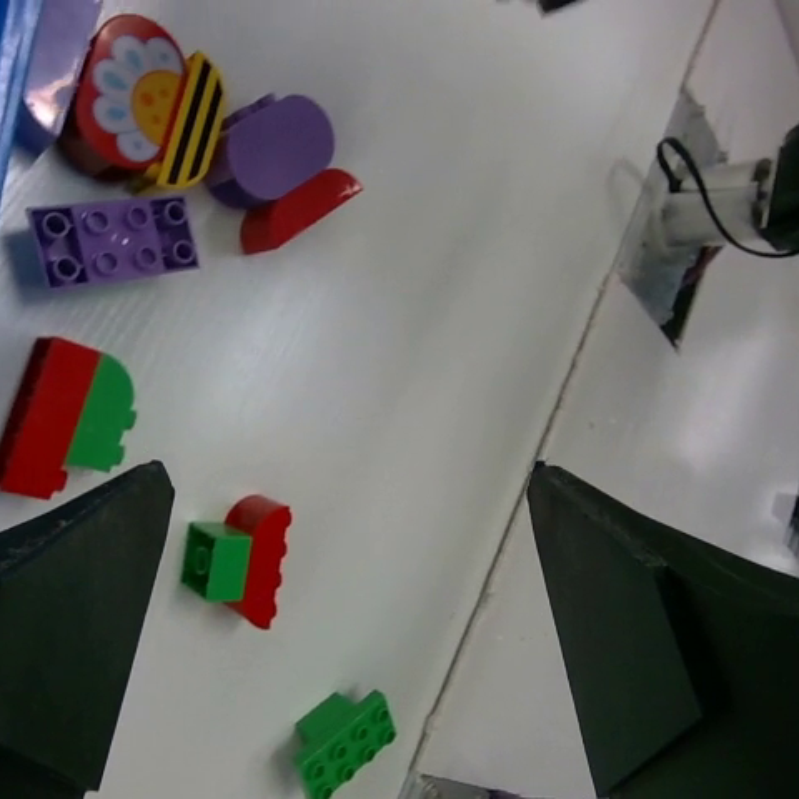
Prompt: If the green brick at (x=215, y=550) were removed, would the number of items to the left of the gripper, from the camera's view, go down?
Response: yes

Prompt: To approach the green brick at (x=215, y=550) from its side facing toward the gripper, should you come in from the left or right, in the camera's view?
Response: right

